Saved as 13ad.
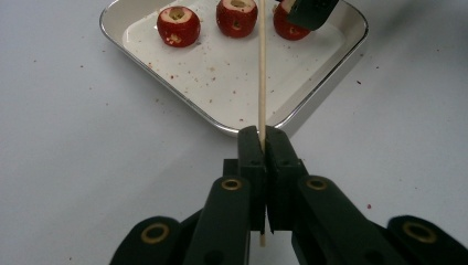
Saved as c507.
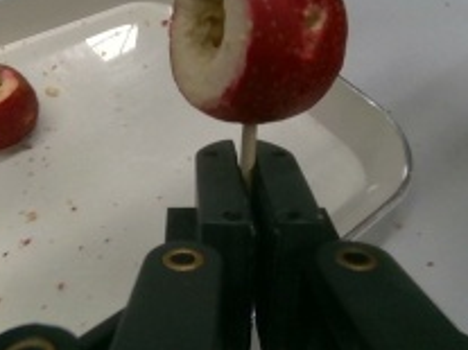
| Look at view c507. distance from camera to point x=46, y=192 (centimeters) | 14.7 |
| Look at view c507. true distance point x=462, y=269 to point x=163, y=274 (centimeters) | 12.6 |
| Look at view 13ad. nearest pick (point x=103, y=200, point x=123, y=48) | point x=103, y=200 |
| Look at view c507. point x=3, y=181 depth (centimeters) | 14.6 |
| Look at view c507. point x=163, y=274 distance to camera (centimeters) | 6.7 |
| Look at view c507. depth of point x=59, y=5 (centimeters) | 19.2 |
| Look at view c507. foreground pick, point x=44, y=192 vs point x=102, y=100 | point x=44, y=192 |
